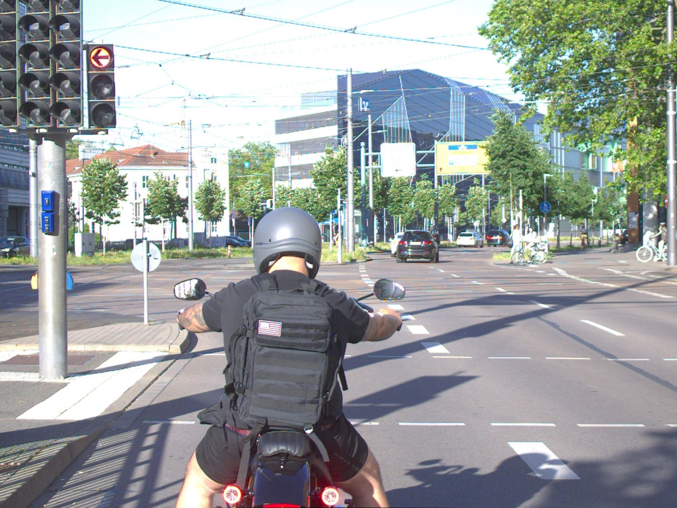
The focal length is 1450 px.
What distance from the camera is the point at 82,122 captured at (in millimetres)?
13838

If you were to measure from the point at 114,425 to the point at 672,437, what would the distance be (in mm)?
4200

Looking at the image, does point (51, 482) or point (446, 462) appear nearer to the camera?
point (51, 482)

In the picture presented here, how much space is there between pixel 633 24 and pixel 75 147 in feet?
166

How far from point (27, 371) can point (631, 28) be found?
51.3m

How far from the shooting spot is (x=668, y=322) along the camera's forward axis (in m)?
23.6

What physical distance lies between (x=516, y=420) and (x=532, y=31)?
55207mm

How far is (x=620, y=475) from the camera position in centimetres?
913

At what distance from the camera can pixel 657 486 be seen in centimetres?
876

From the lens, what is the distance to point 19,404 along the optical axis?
39.8ft

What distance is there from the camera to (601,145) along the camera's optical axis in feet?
230

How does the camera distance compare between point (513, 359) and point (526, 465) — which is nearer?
point (526, 465)

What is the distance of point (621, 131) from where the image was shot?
63.9 m

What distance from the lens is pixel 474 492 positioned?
8424 mm

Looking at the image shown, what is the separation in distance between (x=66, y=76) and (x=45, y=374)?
3022mm

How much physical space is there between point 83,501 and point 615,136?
64688 mm

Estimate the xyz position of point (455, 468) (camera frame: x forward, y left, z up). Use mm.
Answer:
(9247, -747, -1357)

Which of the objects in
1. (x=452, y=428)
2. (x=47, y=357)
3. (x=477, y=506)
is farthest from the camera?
(x=47, y=357)

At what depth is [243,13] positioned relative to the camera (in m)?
27.0

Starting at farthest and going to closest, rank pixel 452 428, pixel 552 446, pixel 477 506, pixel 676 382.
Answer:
pixel 676 382 > pixel 452 428 > pixel 552 446 > pixel 477 506

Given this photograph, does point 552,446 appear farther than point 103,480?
Yes

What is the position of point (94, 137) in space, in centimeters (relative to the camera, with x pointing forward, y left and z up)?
(1398, 235, 111)

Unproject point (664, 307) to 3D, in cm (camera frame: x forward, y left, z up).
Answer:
(2717, -609, -100)
